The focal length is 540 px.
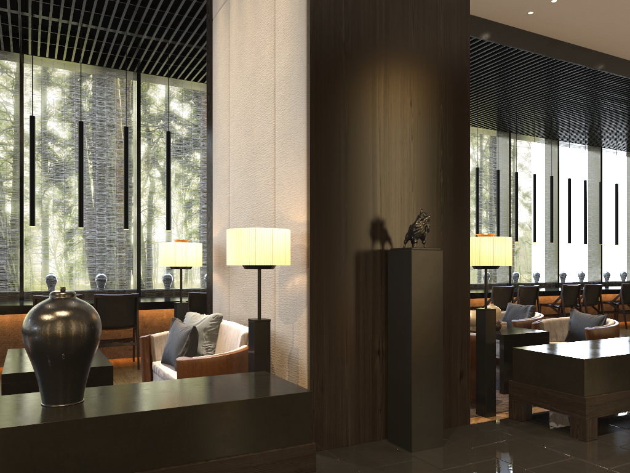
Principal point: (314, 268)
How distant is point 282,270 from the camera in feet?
11.9

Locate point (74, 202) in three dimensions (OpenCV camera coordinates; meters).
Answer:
(-3.33, -0.91, 7.56)

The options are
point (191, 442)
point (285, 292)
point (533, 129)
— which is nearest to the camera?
point (191, 442)

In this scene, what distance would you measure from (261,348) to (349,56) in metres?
1.85

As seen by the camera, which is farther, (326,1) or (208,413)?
(326,1)

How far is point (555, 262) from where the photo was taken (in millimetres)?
12117

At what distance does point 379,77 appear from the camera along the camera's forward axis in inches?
136

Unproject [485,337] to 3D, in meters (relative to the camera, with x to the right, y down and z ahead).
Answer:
(1.25, 0.50, 3.99)

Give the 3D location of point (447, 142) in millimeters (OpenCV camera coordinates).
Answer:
(904, -860, 3714)

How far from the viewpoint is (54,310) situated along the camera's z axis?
2.21 metres

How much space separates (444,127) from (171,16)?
4054 millimetres

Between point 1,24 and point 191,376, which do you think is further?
point 1,24

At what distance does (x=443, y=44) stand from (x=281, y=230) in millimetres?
1793

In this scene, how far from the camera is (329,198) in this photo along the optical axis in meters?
3.29

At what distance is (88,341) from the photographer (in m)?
2.26

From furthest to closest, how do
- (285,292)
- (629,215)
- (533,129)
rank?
(629,215), (533,129), (285,292)

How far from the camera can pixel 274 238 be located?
10.0 ft

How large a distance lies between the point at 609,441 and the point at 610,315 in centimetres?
865

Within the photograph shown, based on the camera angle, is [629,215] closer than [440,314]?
No

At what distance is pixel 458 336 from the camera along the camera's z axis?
376cm

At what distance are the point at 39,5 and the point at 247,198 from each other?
14.0 ft

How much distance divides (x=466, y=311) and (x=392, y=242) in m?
0.78

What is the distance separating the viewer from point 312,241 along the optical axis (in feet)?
10.6
